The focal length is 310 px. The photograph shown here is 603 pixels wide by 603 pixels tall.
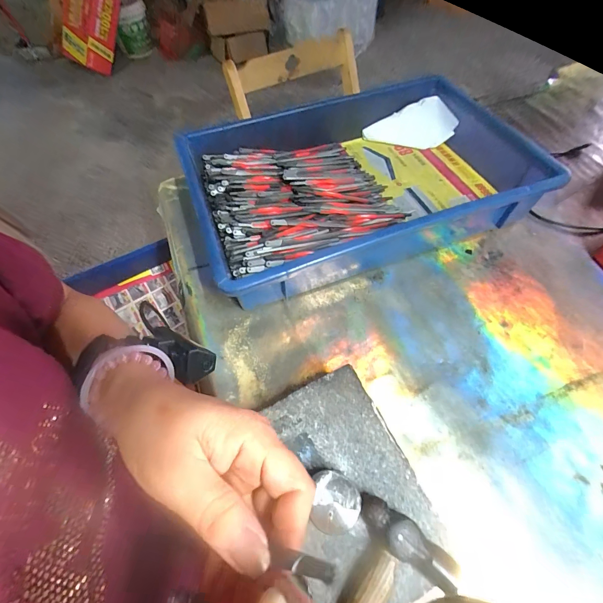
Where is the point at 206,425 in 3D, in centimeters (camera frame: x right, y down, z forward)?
(-4.9, 6.3, 16.1)

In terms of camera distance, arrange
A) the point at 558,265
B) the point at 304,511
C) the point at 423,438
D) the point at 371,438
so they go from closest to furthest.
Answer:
the point at 304,511
the point at 371,438
the point at 423,438
the point at 558,265

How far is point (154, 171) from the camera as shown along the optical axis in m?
1.471

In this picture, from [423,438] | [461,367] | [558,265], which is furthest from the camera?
[558,265]

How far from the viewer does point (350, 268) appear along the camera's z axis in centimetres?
38.9

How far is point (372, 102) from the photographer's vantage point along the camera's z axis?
0.508m

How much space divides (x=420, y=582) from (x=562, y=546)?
0.482 feet

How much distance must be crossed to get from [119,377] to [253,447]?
0.109 meters

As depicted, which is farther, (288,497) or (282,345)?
(282,345)

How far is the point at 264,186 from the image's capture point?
413 millimetres

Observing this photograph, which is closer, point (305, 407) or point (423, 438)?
point (305, 407)

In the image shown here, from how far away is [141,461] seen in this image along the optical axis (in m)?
0.151

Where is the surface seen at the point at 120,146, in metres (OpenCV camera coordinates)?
(-0.935, -0.805, 1.624)

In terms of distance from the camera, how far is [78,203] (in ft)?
4.459

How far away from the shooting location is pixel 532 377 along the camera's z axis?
0.318 m

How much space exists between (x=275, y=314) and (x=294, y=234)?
0.097 meters

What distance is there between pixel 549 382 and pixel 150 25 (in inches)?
114.35

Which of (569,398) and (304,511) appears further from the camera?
(569,398)

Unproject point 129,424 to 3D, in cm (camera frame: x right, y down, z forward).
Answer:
(-8.9, 6.4, 16.3)

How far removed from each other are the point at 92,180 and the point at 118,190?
6.46 inches

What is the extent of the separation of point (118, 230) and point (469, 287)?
1.305m

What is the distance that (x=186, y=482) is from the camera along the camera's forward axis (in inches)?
5.73

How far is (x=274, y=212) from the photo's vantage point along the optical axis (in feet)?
1.259
